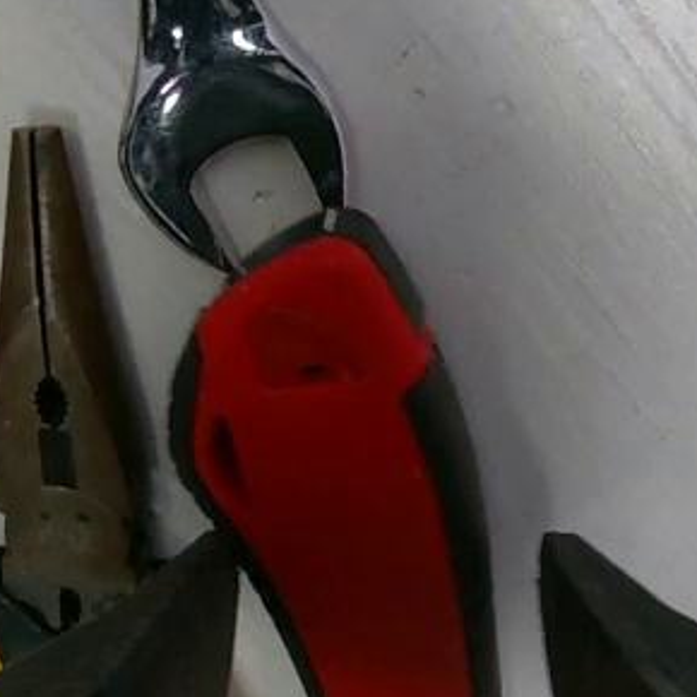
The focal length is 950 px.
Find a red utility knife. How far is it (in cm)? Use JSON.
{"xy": [320, 426], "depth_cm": 11.5}
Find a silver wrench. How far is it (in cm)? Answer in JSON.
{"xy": [219, 87], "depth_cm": 11.5}
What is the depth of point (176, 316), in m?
0.134
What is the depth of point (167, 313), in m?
0.134
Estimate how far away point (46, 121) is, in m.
0.120
